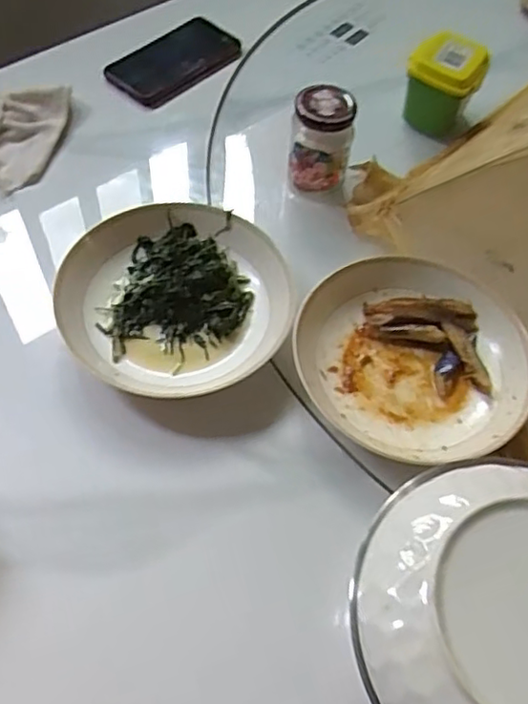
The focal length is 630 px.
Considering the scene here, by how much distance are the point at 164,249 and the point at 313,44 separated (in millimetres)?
424

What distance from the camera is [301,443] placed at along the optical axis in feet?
1.672

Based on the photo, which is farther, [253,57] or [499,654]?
[253,57]

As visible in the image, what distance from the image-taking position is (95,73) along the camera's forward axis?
751 mm

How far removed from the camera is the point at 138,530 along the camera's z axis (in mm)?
467

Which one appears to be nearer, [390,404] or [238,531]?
[238,531]

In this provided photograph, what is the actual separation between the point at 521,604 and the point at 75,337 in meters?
0.367

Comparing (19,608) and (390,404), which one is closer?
(19,608)

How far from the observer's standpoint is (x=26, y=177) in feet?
2.128

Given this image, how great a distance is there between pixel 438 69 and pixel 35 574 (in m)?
0.628

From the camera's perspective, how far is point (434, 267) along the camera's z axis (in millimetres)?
591

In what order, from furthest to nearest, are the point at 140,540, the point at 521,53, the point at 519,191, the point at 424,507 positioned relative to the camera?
1. the point at 521,53
2. the point at 519,191
3. the point at 140,540
4. the point at 424,507

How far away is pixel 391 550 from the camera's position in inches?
15.03

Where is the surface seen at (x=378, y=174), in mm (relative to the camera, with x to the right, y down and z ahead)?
(122, -190, 679)

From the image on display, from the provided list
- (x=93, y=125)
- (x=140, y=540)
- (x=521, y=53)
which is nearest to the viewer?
(x=140, y=540)

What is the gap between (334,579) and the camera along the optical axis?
0.454 m

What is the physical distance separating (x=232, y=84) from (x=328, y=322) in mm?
363

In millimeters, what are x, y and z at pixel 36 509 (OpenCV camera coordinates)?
(-168, 117, 466)

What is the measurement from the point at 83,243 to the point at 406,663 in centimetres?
41.8

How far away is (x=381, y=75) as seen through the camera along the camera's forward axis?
837 mm

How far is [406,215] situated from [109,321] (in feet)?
1.028

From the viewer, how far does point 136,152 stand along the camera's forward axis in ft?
2.296

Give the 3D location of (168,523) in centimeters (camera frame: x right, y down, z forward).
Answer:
(-7.2, 12.9, 47.2)
